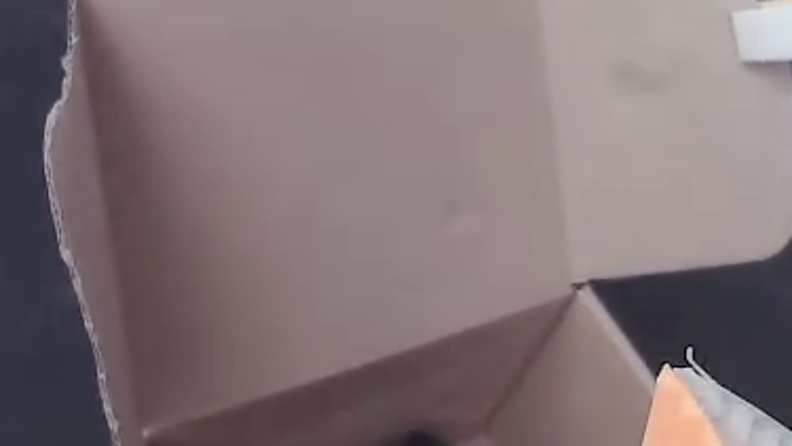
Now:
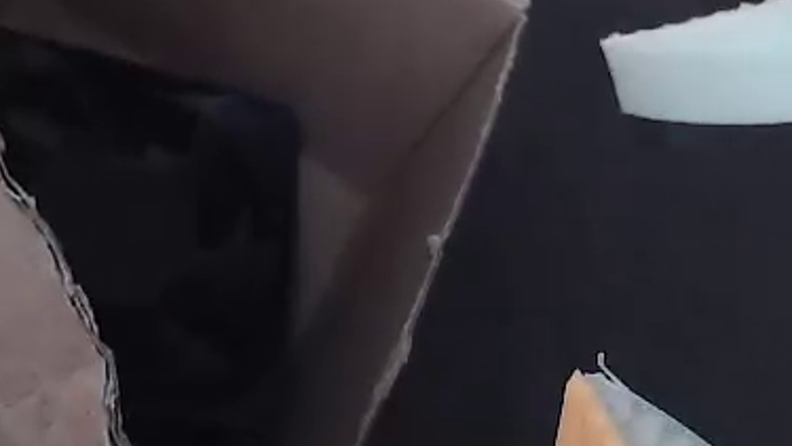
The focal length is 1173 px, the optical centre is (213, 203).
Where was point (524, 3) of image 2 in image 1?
out of view
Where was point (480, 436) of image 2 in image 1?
out of view
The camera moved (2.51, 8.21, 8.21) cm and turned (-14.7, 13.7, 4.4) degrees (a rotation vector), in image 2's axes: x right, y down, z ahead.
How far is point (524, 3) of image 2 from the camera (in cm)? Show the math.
Match in image 1: out of view, so can't triangulate
Depth by eye: about 27.2 cm
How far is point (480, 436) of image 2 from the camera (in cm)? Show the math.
Match in image 1: out of view, so can't triangulate
Depth by eye: about 31.5 cm
